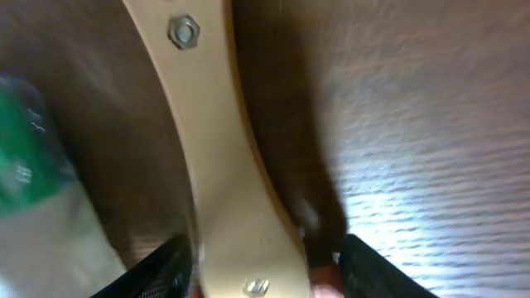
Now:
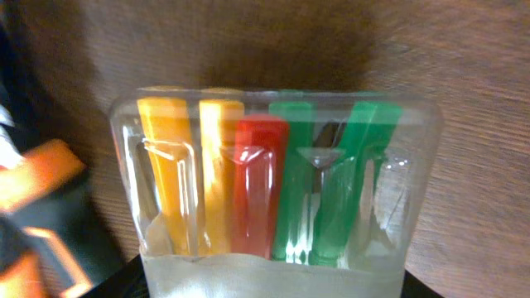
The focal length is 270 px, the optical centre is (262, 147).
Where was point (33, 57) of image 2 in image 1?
out of view
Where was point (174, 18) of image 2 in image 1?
out of view
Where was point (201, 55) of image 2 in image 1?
out of view
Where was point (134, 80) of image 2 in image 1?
out of view
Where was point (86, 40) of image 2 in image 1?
out of view
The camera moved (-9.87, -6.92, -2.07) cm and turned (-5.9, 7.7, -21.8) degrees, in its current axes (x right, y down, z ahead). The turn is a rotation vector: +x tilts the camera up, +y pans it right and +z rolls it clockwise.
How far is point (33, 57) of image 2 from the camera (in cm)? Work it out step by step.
In image 1: out of view, so can't triangulate
Estimated depth ~ 7.9 cm
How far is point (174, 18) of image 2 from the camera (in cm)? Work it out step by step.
In image 1: out of view, so can't triangulate
Estimated depth ~ 7.5 cm
